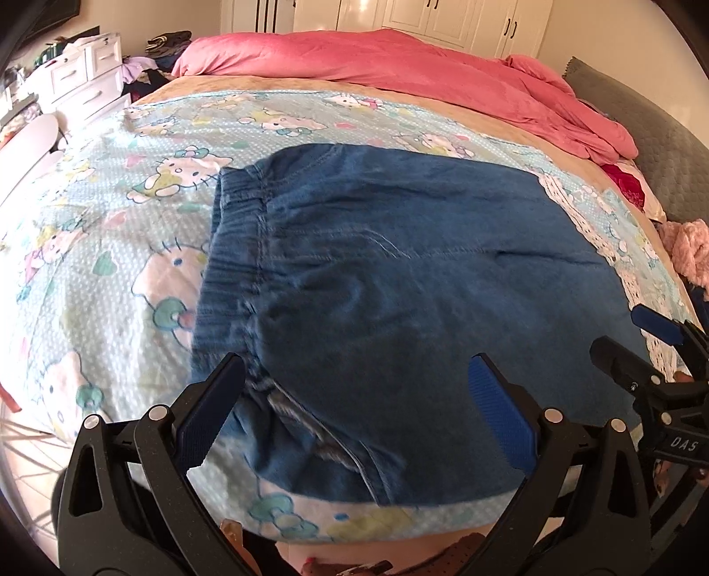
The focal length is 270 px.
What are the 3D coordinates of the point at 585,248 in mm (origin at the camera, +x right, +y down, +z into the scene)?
(319, -47, 272)

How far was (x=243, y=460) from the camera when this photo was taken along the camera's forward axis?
0.114 metres

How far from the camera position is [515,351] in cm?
16.5

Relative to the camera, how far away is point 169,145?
0.884ft

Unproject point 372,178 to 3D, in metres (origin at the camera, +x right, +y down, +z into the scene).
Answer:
(0.017, -0.097, 0.243)

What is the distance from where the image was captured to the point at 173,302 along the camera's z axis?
15.0 centimetres

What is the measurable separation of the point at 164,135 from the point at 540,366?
1.714ft

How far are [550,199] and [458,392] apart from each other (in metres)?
0.387

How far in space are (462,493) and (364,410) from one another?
82 mm

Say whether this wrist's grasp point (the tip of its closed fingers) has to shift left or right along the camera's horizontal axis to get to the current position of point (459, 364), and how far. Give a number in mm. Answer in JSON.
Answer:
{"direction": "right", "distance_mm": 66}

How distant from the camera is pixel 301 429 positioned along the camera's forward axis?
0.364 ft

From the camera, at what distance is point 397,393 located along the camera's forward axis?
0.443 feet

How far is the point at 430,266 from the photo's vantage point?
19.8 centimetres

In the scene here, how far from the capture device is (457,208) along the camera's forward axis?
0.256m

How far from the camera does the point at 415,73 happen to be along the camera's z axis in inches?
21.59

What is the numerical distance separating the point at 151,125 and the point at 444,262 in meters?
0.519

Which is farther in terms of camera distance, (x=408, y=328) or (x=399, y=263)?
(x=399, y=263)

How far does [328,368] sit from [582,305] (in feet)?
0.835

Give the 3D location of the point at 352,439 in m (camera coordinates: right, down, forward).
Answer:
(0.000, 0.072, 0.111)

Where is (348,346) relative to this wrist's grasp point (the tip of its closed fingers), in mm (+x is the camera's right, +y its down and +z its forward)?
(-3, 0, 13)

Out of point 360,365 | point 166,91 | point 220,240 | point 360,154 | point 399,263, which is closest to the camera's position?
point 360,365

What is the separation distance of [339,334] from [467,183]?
0.254 metres

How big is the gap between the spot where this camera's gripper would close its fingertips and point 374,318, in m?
0.037

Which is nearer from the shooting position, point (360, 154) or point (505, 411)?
point (505, 411)

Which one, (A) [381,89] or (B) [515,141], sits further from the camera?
(A) [381,89]

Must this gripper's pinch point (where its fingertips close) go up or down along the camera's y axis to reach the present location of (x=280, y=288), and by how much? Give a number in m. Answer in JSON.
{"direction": "up", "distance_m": 0.031}

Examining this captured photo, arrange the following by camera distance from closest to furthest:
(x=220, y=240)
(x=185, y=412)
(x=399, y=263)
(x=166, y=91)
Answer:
(x=185, y=412), (x=220, y=240), (x=399, y=263), (x=166, y=91)
